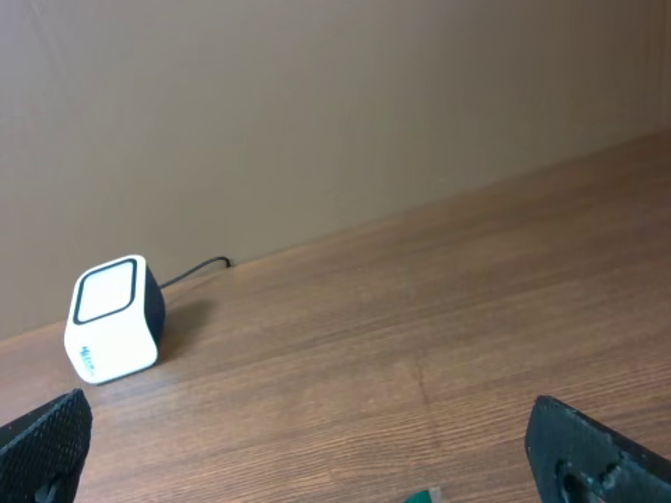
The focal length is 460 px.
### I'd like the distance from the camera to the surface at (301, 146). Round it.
58cm

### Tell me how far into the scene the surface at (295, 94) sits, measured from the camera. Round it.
55cm

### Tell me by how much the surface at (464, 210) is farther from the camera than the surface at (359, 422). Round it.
25cm

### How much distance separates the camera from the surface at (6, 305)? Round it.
63cm

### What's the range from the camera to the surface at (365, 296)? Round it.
47cm

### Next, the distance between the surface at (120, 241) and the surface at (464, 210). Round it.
46cm

